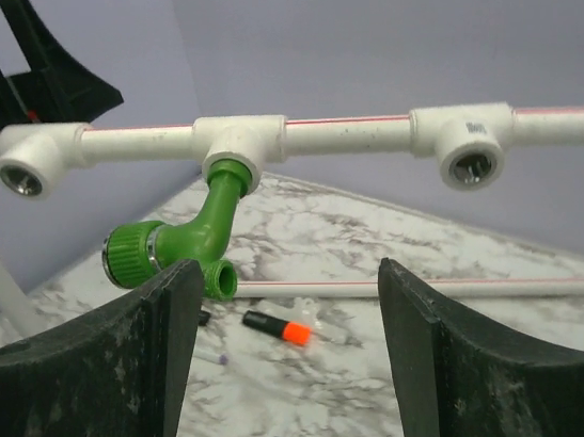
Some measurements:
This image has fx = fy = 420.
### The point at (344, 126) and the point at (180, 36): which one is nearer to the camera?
the point at (344, 126)

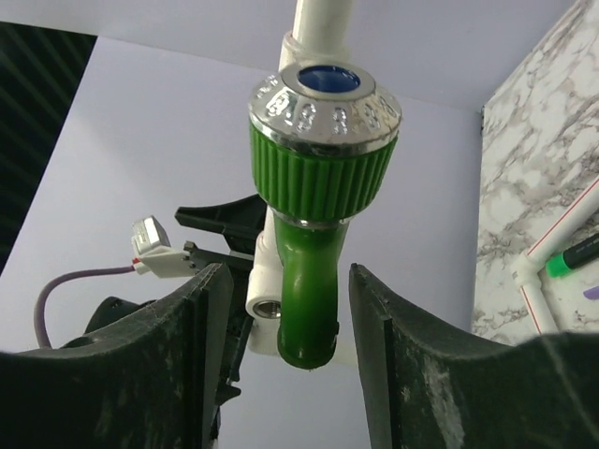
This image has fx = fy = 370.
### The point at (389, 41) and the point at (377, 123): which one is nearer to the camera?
the point at (377, 123)

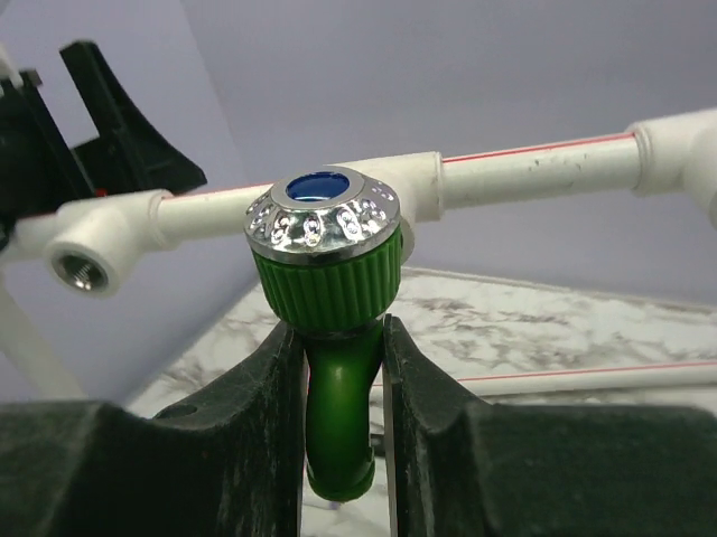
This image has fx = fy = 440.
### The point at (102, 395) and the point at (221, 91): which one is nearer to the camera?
the point at (102, 395)

